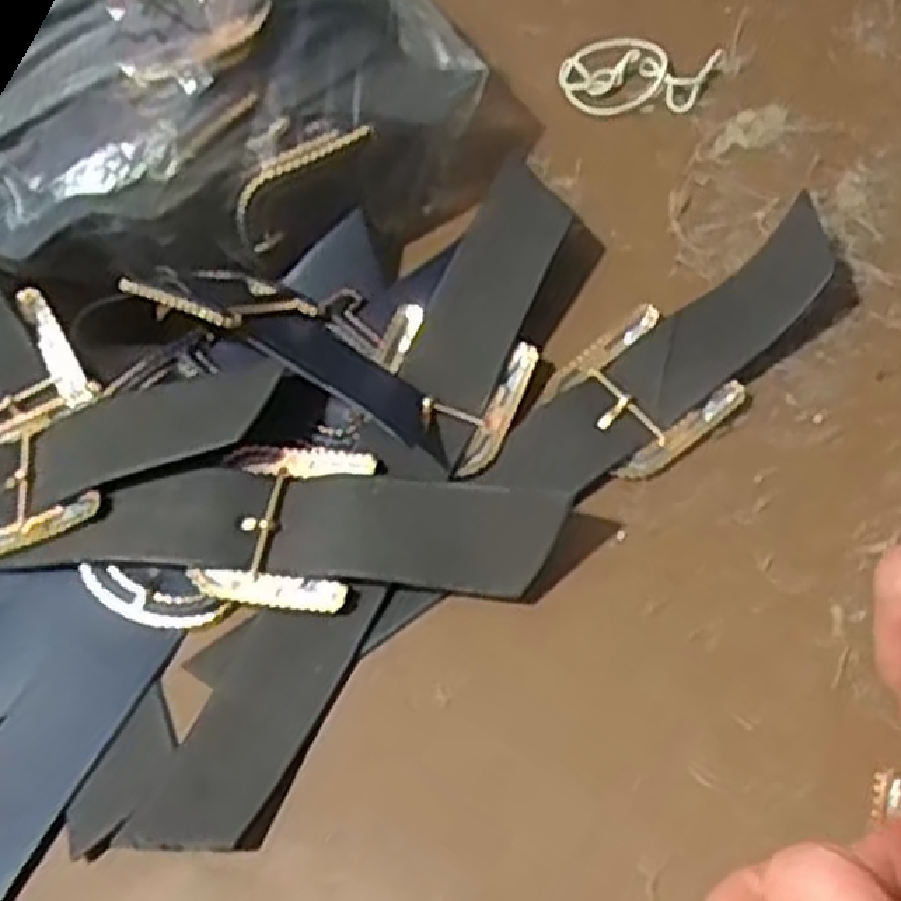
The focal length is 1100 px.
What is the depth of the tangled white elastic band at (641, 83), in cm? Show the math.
Opposite edges: (557, 73), (717, 73)
Actual size ~ 5.9 cm
Apparent size = 717 - 557 = 160 px
Distance = focal length * actual size / apparent size = 1100 * 5.9 / 160 = 40.6 cm
